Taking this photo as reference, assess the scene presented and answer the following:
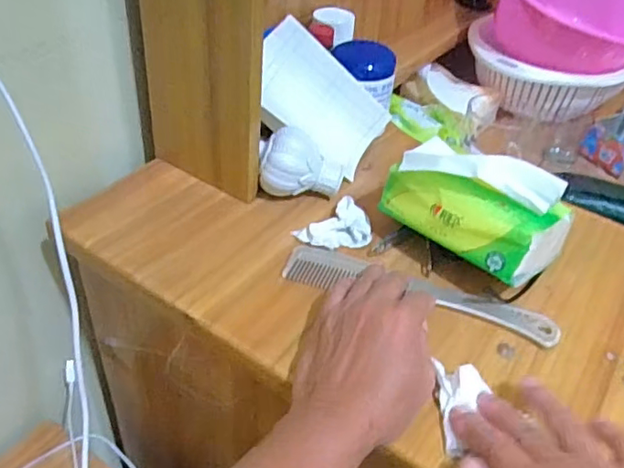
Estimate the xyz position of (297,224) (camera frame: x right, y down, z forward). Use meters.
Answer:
(-0.013, -0.009, 0.535)

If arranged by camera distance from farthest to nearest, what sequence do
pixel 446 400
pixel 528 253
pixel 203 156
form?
pixel 203 156 > pixel 528 253 > pixel 446 400

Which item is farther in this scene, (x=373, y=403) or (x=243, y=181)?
(x=243, y=181)

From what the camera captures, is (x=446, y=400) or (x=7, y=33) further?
(x=7, y=33)

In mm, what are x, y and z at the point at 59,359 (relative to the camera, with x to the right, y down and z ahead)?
(-278, 138, 651)

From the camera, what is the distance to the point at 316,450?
330 mm

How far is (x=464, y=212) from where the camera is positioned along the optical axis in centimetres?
45.9

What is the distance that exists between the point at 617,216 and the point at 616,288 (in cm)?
13.6

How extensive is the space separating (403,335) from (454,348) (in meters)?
0.084

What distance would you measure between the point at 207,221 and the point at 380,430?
0.264 metres

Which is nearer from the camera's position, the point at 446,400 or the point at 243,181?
the point at 446,400

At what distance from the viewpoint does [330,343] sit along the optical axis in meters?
0.392

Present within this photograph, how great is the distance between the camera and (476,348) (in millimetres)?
446

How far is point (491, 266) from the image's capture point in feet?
1.486

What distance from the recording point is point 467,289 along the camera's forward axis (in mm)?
493

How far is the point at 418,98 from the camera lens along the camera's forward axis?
870 millimetres

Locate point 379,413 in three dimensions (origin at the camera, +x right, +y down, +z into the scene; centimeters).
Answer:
(4.0, 10.8, 35.6)

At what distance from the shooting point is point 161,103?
55.6 cm

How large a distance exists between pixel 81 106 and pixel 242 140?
16.0 cm

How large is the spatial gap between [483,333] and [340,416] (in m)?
0.162

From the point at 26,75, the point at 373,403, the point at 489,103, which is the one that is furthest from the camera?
the point at 489,103

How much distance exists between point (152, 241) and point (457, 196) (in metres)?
0.260

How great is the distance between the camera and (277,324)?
449 millimetres
